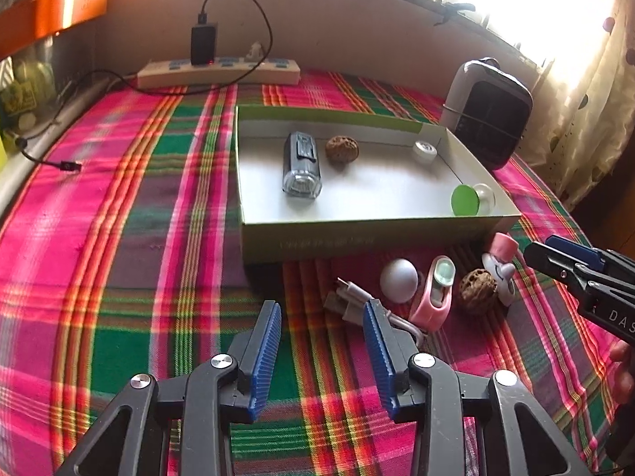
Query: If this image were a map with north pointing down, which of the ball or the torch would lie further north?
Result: the ball
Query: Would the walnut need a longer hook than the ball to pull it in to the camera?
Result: yes
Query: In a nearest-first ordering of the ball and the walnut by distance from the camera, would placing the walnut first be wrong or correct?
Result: wrong
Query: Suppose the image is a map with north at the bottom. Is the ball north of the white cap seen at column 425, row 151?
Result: yes
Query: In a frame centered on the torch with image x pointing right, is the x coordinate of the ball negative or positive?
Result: positive
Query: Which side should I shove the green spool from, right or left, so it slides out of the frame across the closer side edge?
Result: left
